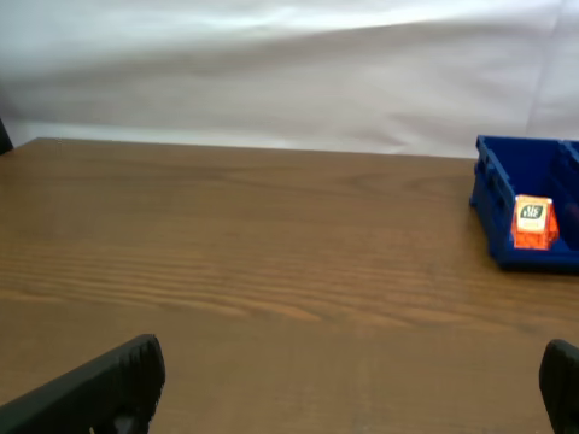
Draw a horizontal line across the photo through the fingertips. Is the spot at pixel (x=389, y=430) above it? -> No.
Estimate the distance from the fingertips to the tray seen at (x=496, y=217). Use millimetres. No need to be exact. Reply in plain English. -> 329 mm away.
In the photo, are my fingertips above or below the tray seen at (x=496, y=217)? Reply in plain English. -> In the photo, the fingertips are below the tray seen at (x=496, y=217).
